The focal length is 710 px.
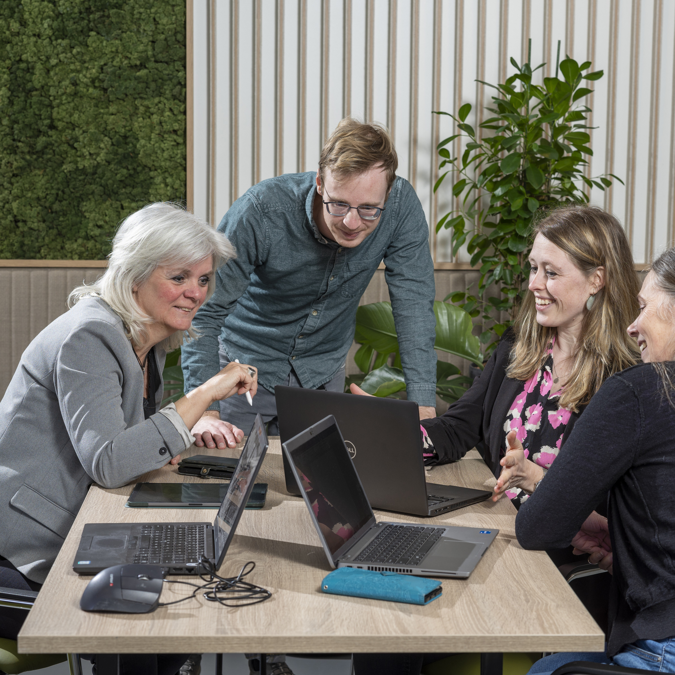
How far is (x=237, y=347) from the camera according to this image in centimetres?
244

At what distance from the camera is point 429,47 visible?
3.83m

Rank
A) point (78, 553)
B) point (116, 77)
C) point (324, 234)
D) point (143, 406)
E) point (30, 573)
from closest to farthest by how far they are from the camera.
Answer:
point (78, 553) < point (30, 573) < point (143, 406) < point (324, 234) < point (116, 77)

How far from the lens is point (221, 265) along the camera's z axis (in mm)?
1892

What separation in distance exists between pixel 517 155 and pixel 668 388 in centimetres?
253

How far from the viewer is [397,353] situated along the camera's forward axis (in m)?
3.62

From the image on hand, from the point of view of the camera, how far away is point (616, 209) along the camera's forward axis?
3.99 metres

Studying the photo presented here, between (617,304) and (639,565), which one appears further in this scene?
(617,304)

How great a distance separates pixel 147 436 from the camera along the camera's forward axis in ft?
5.15

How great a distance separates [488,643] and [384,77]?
339 centimetres

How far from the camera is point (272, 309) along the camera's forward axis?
92.7 inches

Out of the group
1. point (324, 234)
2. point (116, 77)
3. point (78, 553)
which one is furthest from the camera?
point (116, 77)

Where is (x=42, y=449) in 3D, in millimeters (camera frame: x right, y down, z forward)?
(-660, 250, 1585)

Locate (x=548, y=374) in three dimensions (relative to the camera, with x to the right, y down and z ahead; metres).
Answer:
(0.57, 0.10, 1.93)

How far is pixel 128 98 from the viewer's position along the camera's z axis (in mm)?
3771

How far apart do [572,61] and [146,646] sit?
3.39 m

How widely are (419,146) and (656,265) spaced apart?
2670 millimetres

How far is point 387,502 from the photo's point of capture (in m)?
1.49

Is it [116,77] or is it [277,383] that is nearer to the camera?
[277,383]

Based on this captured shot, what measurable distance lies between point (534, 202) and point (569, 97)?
57 centimetres

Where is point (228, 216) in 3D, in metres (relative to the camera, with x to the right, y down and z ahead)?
(-0.34, -0.38, 2.23)

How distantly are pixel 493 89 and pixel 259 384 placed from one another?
2405 millimetres

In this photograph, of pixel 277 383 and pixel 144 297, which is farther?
pixel 277 383
